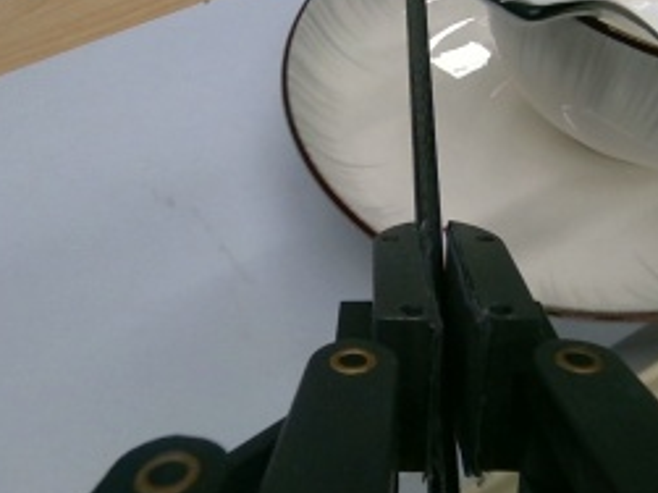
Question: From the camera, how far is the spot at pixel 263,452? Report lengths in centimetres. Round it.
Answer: 7 cm

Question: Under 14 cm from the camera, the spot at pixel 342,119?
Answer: No

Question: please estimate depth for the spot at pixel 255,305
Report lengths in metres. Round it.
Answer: 0.17 m

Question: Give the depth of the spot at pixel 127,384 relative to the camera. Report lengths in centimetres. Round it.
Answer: 17 cm

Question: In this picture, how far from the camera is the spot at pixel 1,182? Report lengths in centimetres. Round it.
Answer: 21 cm

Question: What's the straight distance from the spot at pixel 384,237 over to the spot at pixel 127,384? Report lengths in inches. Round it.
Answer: 4 in

